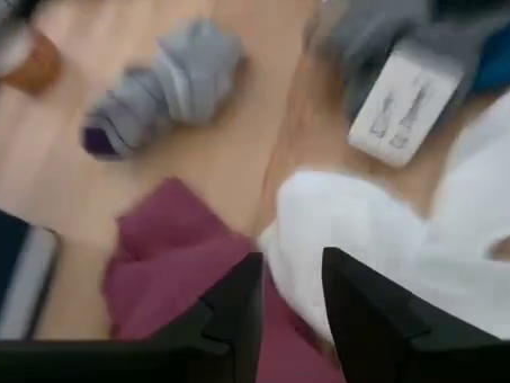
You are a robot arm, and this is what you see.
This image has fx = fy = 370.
To push the cloth at (175,91) off the farther of the photo's left and right edges, which side of it do I poke, right or left?
Left.

Suppose a camera move to centre the cloth at (175,91) is too large. Which side of centre will the cloth at (175,91) end up on, right or left?
Right.

